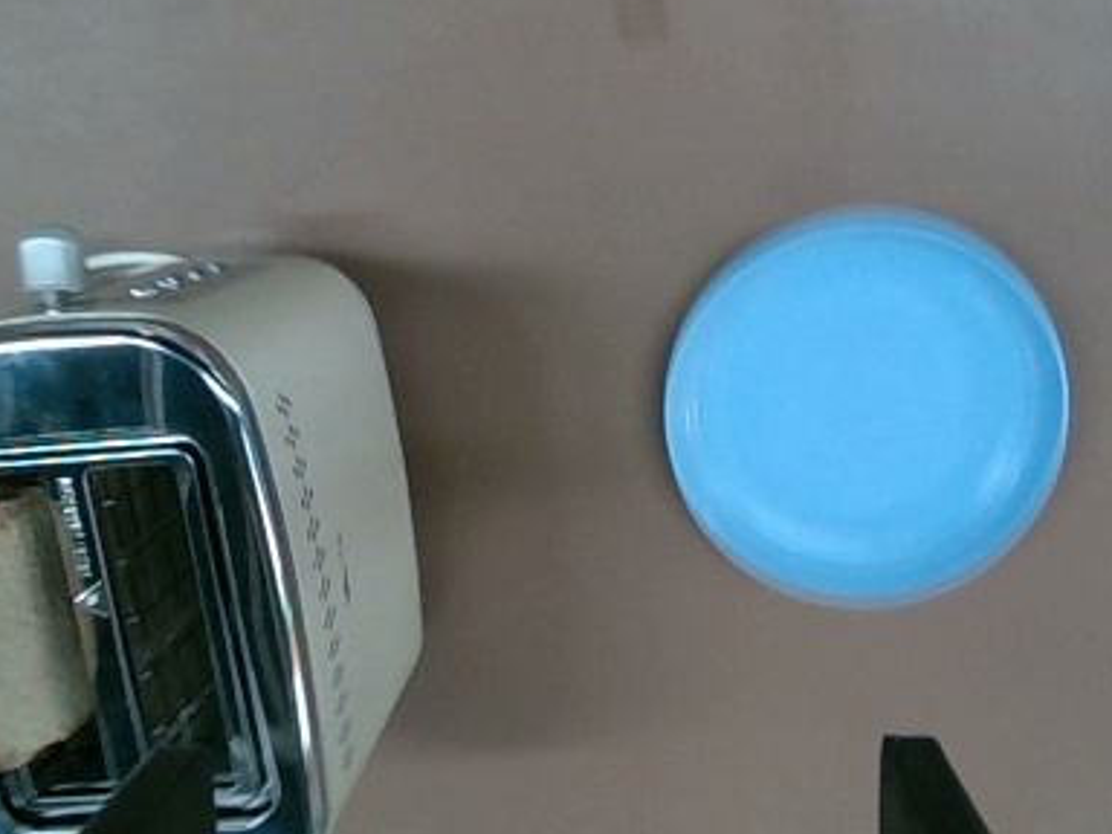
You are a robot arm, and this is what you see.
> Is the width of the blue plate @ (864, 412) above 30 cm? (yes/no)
no
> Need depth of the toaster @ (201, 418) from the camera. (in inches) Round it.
Looks like 16 in.
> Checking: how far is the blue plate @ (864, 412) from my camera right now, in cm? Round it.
Around 57 cm.
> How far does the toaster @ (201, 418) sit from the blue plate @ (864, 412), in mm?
~322 mm
